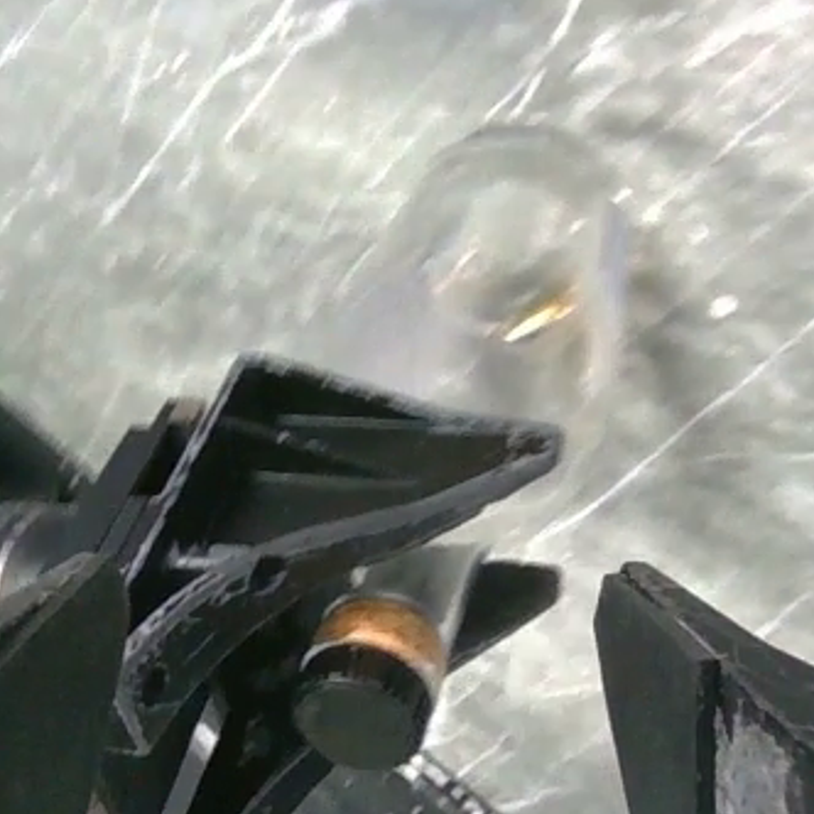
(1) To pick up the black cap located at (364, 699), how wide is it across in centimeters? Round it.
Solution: 3 centimeters.
